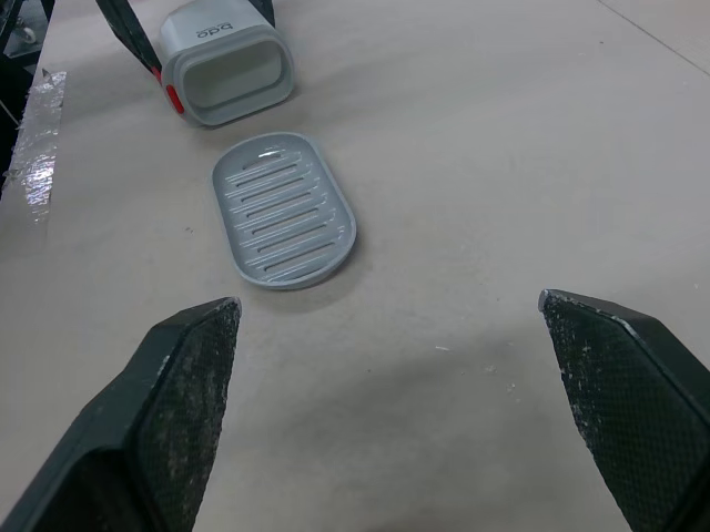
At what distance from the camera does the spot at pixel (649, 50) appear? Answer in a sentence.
Relative to the camera, the spot at pixel (649, 50) sits at a depth of 242 millimetres.
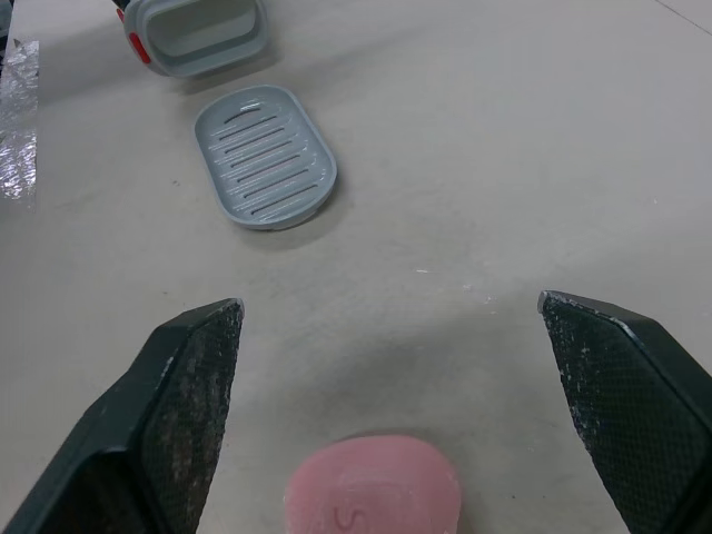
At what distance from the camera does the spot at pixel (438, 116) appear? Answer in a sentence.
Relative to the camera, the spot at pixel (438, 116) sits at a depth of 209 millimetres.
